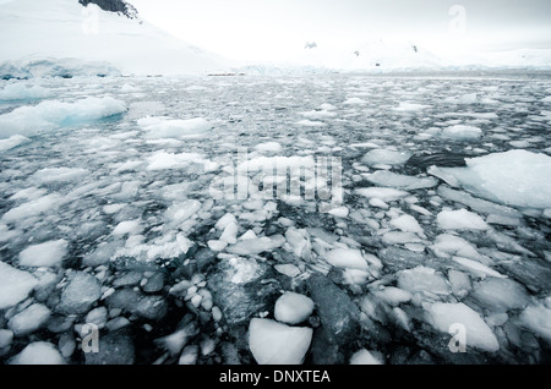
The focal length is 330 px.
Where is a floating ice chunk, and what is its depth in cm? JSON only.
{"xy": [468, 321], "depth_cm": 189.7}
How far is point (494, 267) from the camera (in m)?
2.261
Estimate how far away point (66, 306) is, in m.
2.067
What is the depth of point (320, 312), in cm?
200.0
